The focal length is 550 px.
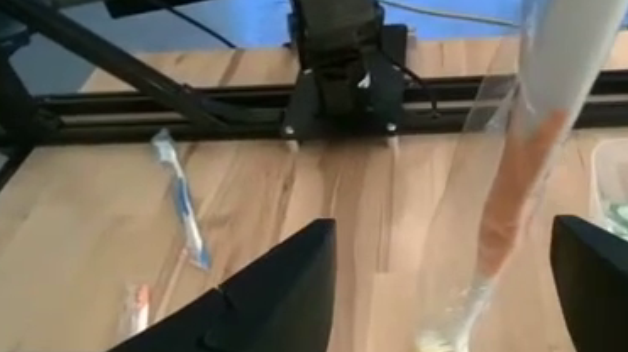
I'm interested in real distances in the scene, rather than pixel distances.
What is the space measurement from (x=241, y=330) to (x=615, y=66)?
0.64 metres

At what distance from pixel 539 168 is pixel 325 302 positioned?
46 millimetres

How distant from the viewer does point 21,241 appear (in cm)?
57.4

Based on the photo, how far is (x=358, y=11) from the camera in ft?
1.60

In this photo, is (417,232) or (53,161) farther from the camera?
(53,161)

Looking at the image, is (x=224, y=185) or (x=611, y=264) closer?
(x=611, y=264)

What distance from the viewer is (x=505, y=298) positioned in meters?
0.42

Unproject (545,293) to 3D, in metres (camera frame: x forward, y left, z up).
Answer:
(0.413, -0.182, -0.093)

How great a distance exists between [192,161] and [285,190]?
12.0cm

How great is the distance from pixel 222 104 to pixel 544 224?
0.37 meters

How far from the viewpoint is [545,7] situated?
85 mm

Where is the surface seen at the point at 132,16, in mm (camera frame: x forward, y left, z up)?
(851, 266, 240)

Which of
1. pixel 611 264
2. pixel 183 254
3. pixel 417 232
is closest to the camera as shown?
pixel 611 264

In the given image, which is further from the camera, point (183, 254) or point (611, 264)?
point (183, 254)

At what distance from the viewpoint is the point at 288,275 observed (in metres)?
0.08

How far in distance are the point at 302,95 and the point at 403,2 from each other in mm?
2171

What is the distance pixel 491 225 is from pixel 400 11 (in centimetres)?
257.9

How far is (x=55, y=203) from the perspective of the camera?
23.76 inches

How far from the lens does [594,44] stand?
0.264 ft

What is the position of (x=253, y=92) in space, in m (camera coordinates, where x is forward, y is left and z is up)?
(0.654, 0.069, 0.099)

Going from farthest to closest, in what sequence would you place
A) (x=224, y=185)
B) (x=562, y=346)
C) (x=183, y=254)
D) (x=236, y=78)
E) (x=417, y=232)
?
(x=236, y=78) → (x=224, y=185) → (x=183, y=254) → (x=417, y=232) → (x=562, y=346)

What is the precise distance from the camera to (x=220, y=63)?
0.74 meters

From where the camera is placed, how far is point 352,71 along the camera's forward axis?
0.55m
